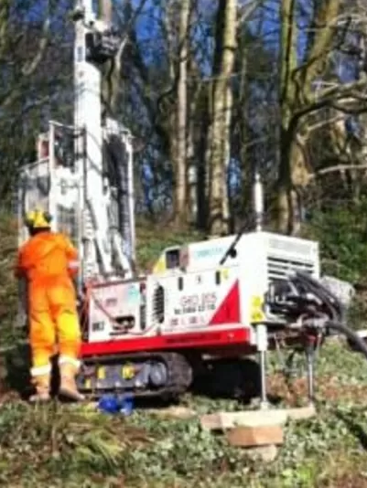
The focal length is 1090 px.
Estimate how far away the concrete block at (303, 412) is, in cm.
981.2
